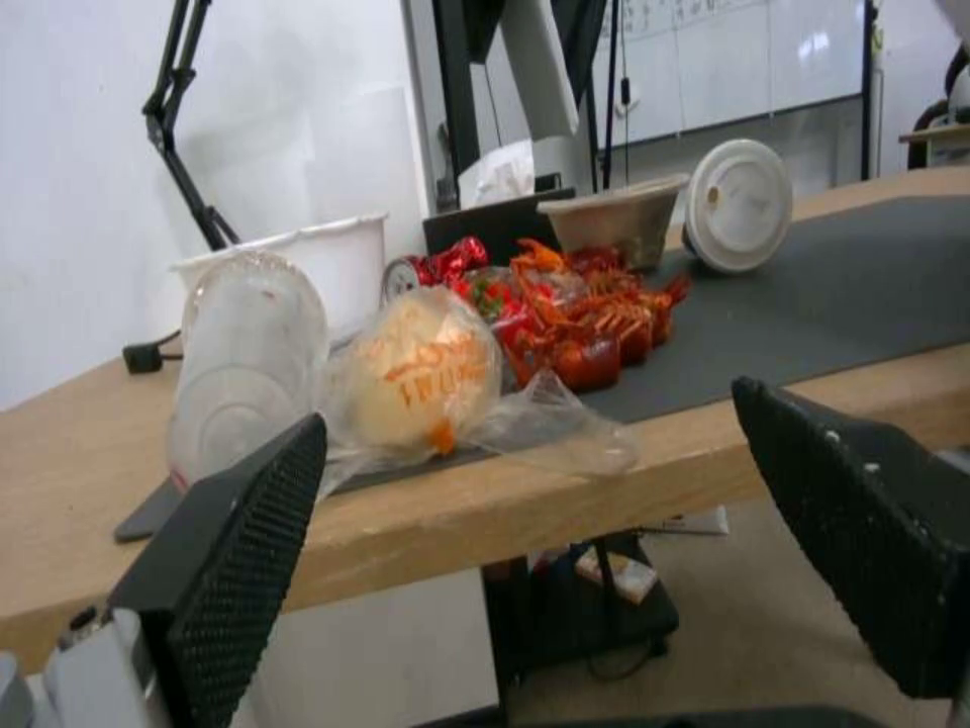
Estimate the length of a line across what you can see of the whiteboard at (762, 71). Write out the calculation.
Actual span ≈ 132.6 cm
Opposite edges: (616, 71), (861, 71)
Apparent span = 861 − 616 = 245 px
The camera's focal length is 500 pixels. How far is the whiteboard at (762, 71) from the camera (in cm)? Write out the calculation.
Distance from the camera = focal length × actual span ÷ apparent span = 500 × 132.6 ÷ 245 = 270.6 cm
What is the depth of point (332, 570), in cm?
20.5
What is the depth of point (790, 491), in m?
0.098
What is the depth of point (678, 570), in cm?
135.1
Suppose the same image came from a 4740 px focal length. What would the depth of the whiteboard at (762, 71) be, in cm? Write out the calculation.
Distance from the camera = focal length × actual span ÷ apparent span = 4740 × 132.6 ÷ 245 = 2565.4 cm
